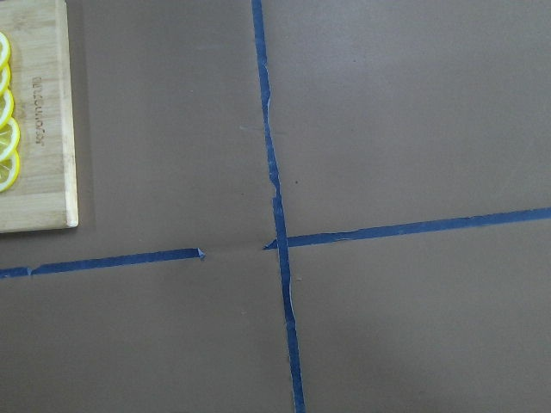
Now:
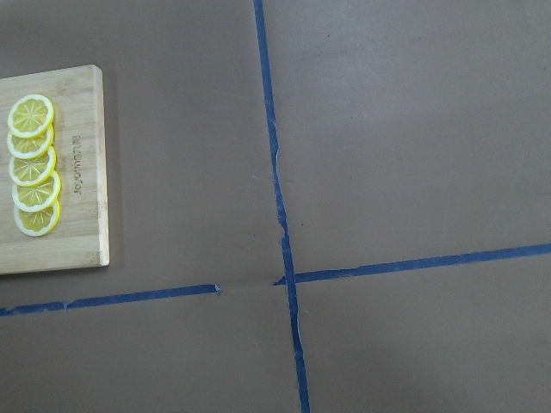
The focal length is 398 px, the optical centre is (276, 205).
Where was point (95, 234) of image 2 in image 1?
[61, 191]
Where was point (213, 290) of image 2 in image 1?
[195, 255]
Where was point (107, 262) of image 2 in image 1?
[75, 223]
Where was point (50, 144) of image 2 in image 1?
[6, 87]
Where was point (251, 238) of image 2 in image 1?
[239, 197]
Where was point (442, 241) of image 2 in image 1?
[452, 202]
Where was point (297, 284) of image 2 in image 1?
[290, 248]
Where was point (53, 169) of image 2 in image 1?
[11, 115]
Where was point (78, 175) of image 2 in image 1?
[40, 123]
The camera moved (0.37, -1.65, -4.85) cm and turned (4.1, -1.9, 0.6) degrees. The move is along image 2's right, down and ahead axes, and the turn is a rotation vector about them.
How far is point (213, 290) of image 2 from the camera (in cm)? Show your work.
In image 1: (195, 255)
Lens distortion: small
With the camera's turn undone = (195, 255) rotated by (-4.1, 1.9, -0.6) degrees = (208, 285)
Shift in x = 208 − 213 = -5 px, too small to triangulate
Depth by eye ≈ 44.7 cm
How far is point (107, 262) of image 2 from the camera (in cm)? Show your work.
In image 1: (75, 223)
Lens distortion: small
With the camera's turn undone = (75, 223) rotated by (-4.1, 1.9, -0.6) degrees = (91, 253)
Shift in x = 91 − 107 = -16 px
Pixels from centre = 91 − 276 = -185 px
Depth = (focal length × move right − pixels from centre × move ahead) / shift = (398 × 0.37 − (-185) × (-4.85)) / (-16) = (147.26 − 897.25) / (-16) = -749.99 / (-16) = 46.9 cm
